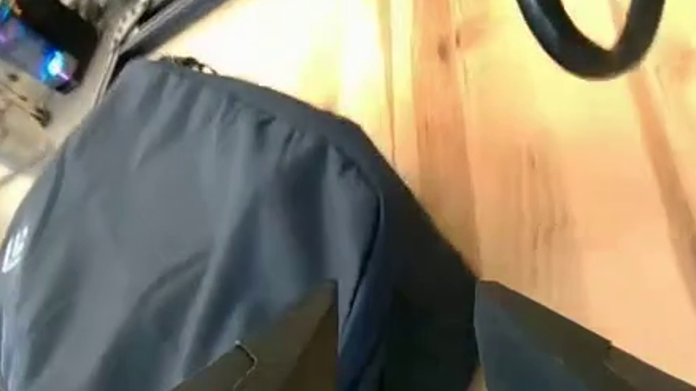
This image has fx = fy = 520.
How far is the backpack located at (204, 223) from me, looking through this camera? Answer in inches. 9.5
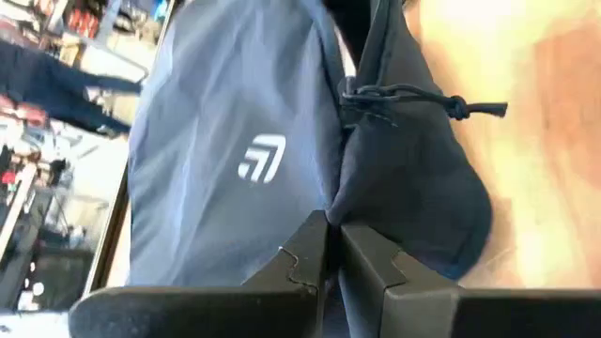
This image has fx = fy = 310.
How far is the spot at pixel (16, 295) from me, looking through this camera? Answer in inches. 93.6
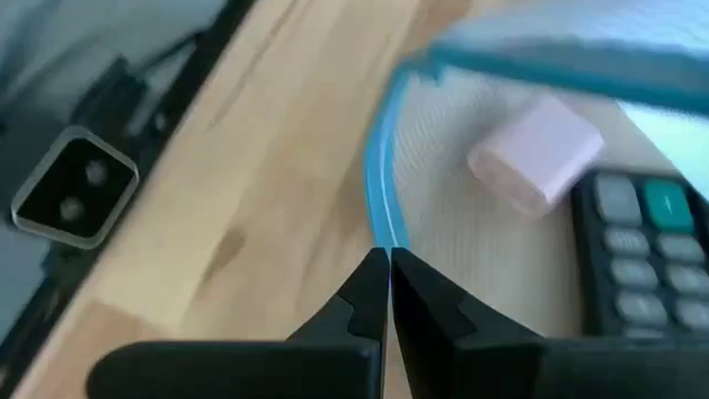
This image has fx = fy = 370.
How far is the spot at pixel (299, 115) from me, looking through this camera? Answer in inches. 8.0
